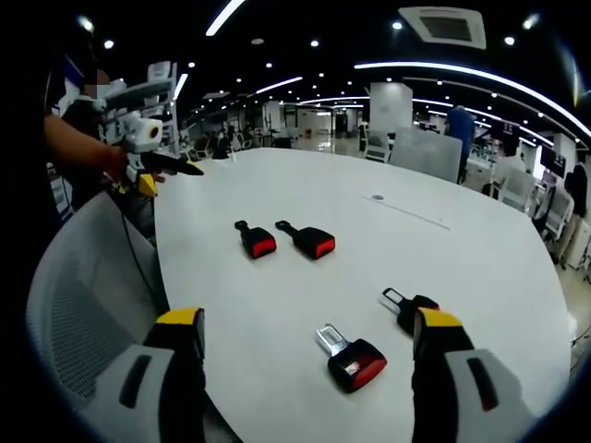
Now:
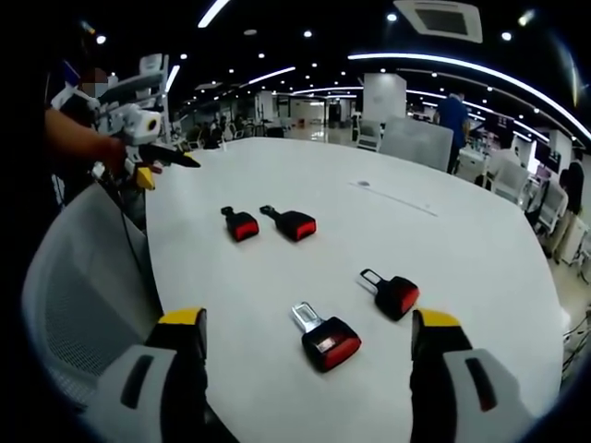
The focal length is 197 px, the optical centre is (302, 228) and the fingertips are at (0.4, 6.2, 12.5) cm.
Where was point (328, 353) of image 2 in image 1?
[357, 375]
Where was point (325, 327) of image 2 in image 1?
[352, 349]
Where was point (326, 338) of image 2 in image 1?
[354, 360]
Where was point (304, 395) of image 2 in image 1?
[331, 416]
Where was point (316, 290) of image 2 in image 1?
[338, 310]
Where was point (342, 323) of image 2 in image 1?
[368, 345]
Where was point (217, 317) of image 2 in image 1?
[236, 337]
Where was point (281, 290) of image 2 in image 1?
[301, 310]
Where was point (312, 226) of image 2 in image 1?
[331, 244]
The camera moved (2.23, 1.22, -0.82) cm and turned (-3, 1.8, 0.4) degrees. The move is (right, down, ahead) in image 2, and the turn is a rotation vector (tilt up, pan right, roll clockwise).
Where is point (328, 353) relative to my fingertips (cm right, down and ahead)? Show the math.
Same point in image 1: (357, 375)
Lens distortion: too large to triangulate
Depth ≈ 15.4 cm
Right of the camera ≈ 2.4 cm
Down from the camera ≈ 11.6 cm
Offset = (right, down, depth) − fingertips = (2.4, 11.6, 15.4) − (0.4, 6.2, 12.5) = (2.0, 5.4, 2.9) cm
Would the fingertips close on that exact spot? no
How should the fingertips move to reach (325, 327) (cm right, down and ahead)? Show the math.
Same point in image 1: (352, 349)
Lens distortion: too large to triangulate
Depth ≈ 18.0 cm
Right of the camera ≈ 2.3 cm
Down from the camera ≈ 10.0 cm
Offset = (right, down, depth) − fingertips = (2.3, 10.0, 18.0) − (0.4, 6.2, 12.5) = (1.9, 3.8, 5.5) cm
Would the fingertips close on that exact spot? no
